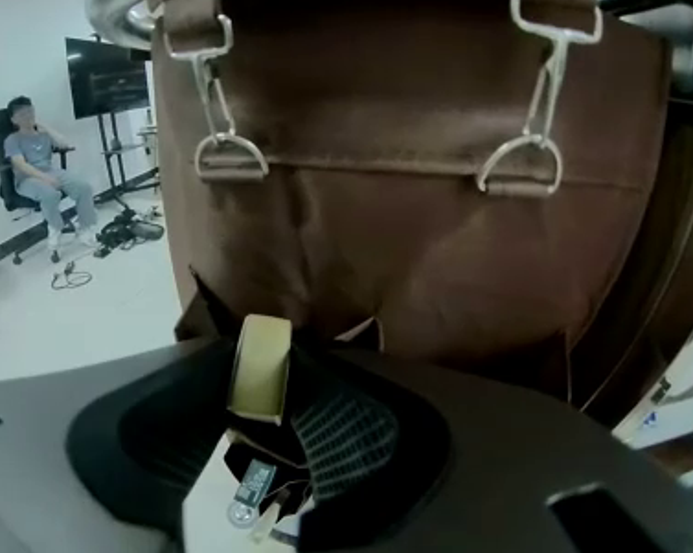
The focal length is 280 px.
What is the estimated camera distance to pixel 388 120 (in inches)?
3.62

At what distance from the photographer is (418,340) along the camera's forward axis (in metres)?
0.165

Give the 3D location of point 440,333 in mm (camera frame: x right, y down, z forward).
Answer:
(52, 32, 161)

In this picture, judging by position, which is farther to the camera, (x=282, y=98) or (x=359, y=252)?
(x=359, y=252)

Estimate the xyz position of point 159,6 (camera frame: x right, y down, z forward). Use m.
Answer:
(-0.057, -0.087, 0.048)

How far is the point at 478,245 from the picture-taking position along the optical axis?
12.3 centimetres

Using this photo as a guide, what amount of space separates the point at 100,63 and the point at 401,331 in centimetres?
346.6

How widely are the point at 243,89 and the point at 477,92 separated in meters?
0.089

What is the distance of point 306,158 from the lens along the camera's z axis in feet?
0.339

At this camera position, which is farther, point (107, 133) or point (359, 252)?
point (107, 133)

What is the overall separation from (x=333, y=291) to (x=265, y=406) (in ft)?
0.218

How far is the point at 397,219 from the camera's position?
118mm

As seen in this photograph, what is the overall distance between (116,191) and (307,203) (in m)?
3.292

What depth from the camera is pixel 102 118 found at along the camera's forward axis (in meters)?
1.757

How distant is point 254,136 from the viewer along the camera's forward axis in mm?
98

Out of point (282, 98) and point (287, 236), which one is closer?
point (282, 98)

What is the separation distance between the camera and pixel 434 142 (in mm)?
96
